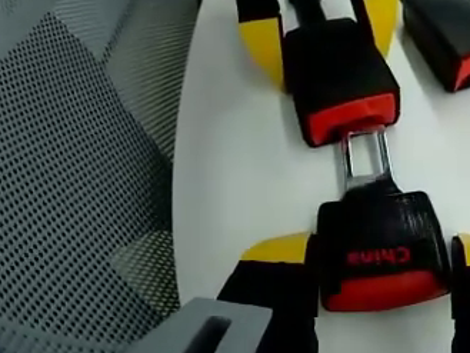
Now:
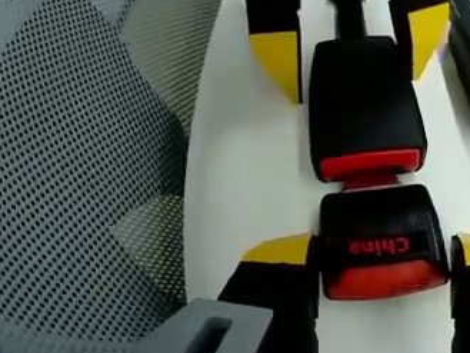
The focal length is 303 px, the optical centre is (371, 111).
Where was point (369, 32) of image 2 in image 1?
[329, 17]
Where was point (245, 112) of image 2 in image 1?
[226, 101]
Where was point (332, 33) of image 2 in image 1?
[296, 24]
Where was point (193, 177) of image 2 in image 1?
[182, 164]
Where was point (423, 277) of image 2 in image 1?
moved
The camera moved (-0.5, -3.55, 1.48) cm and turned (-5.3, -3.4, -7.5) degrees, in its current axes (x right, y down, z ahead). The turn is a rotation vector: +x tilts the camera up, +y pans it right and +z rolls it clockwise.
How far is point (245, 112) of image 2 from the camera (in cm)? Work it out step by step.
Match in image 1: (226, 101)
Lens distortion: too large to triangulate
Depth by eye: about 17.2 cm
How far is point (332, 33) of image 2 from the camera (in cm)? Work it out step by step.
Match in image 1: (296, 24)
Lens distortion: small
Without the rotation = (296, 24) rotated by (5.3, 3.4, 7.5) degrees = (327, -14)
Shift in y = -14 - 33 = -47 px
Pixels from centre = -14 - 111 = -125 px
Depth = (focal length * move down - pixels from centre * move ahead) / shift = (303 * (-3.55) - (-125) * 1.48) / (-47) = (-1075.65 - (-185)) / (-47) = -890.65 / (-47) = 18.9 cm
